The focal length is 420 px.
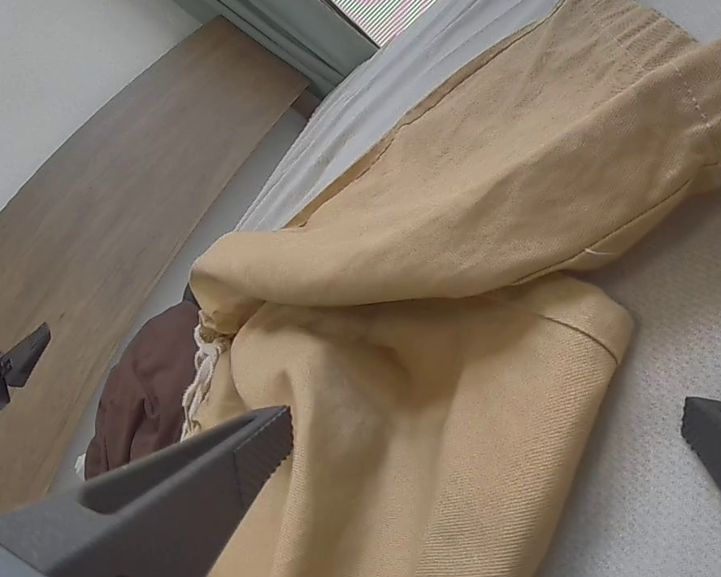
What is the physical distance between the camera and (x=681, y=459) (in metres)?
0.07

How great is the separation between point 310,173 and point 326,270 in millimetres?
482

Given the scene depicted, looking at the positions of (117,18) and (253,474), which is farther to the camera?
(117,18)

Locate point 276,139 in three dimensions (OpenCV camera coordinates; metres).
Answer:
(-0.269, -0.438, 1.259)

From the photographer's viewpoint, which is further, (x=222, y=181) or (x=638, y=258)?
(x=222, y=181)

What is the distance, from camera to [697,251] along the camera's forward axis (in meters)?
0.08

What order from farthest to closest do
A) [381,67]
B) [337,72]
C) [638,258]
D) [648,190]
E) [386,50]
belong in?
[337,72] → [386,50] → [381,67] → [638,258] → [648,190]

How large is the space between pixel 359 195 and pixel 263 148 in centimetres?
101.7

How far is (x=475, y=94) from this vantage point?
239 mm

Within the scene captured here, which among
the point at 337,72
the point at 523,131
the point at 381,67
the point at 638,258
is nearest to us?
the point at 638,258

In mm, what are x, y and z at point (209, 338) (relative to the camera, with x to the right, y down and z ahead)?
(-138, 47, 396)

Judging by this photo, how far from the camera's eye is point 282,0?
1088 millimetres

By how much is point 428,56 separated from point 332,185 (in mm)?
215

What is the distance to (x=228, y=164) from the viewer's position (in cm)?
114.5

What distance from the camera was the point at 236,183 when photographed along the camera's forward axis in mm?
1156

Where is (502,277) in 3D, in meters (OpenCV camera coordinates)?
(0.037, -0.002, 0.108)

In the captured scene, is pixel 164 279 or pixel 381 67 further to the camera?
pixel 164 279

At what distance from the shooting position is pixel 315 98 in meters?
1.35

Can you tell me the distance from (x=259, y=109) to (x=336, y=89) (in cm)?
24.8

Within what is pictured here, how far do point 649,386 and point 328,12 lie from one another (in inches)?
52.76

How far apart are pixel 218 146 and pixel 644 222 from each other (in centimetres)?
121.5

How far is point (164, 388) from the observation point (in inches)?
18.53

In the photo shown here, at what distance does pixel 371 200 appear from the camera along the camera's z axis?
11.25 inches
